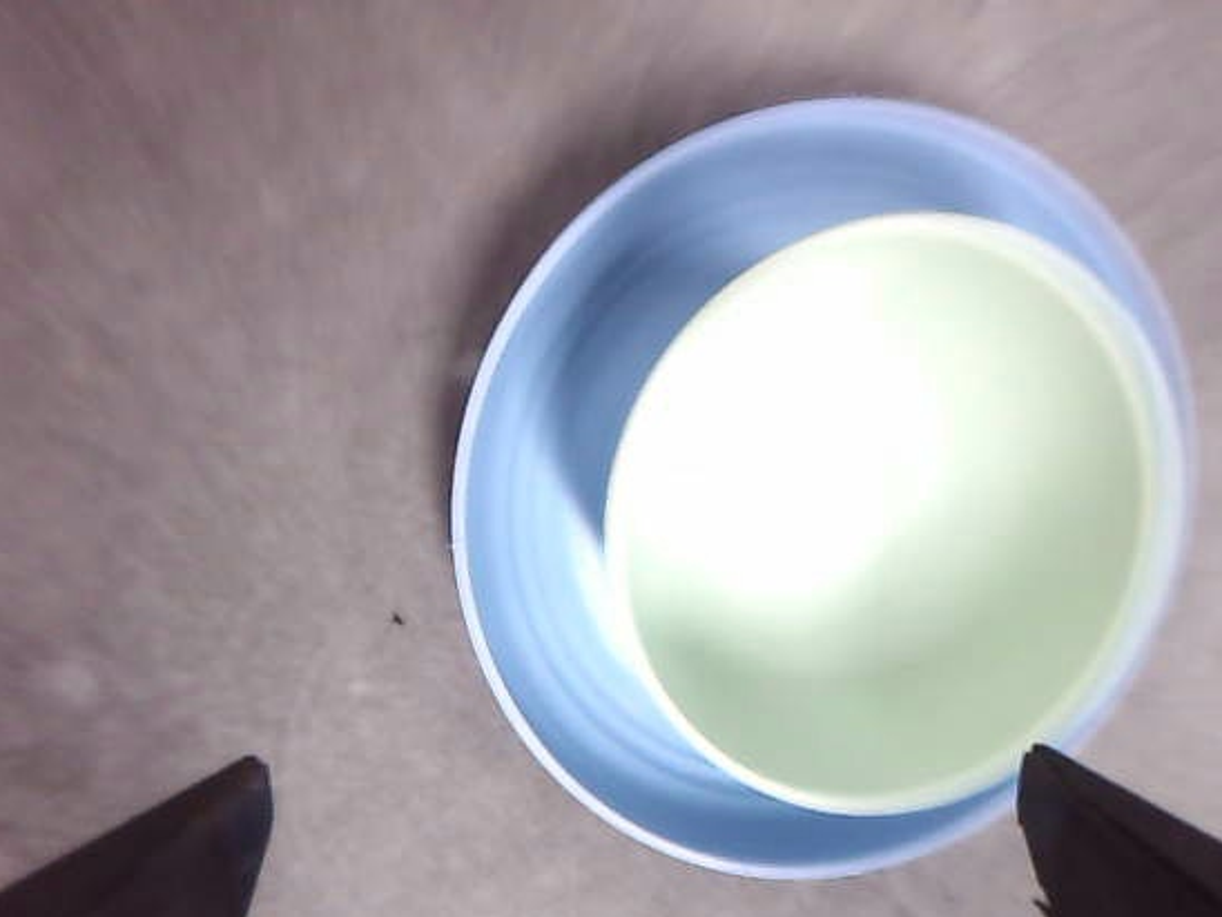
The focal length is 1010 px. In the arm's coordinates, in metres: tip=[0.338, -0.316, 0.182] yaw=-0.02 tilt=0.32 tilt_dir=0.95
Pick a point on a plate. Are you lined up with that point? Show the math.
Plate: at (547, 514)
Going straight down, the gripper lands at: (552, 595)
Offset right in the picture ≈ -0.001 m
Offset up in the picture ≈ 0.022 m
Picture right, in the arm's axes = (cos(yaw), sin(yaw)) = (cos(-0.02), sin(-0.02)) = (1.000, -0.020)
Picture up, in the arm's axes = (-sin(yaw), cos(yaw)) = (0.020, 1.000)
Move = offset right × picture right + offset up × picture up = -0.001 × (1.000, -0.020) + 0.022 × (0.020, 1.000) = (-0.001, 0.022) m
New position = tip + move = (0.338, -0.316) + (-0.001, 0.022) = (0.337, -0.294) m
Distance to move = √((-0.001)² + 0.022²) = 0.022 m
Lined up (within 0.02 m)? 0.022 ≥ 0.02, so no
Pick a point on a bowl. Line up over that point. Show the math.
Bowl: at (890, 503)
Going straight down, the gripper lands at: (552, 595)
Offset right in the picture ≈ 0.099 m
Offset up in the picture ≈ 0.023 m
Picture right, in the arm's axes = (cos(yaw), sin(yaw)) = (cos(-0.02), sin(-0.02)) = (1.000, -0.020)
Picture up, in the arm's axes = (-sin(yaw), cos(yaw)) = (0.020, 1.000)
Move = offset right × picture right + offset up × picture up = 0.099 × (1.000, -0.020) + 0.023 × (0.020, 1.000) = (0.099, 0.021) m
New position = tip + move = (0.338, -0.316) + (0.099, 0.021) = (0.437, -0.295) m
Distance to move = √(0.099² + 0.021²) = 0.101 m
Already lined up (within 0.02 m)? 0.101 ≥ 0.02, so no
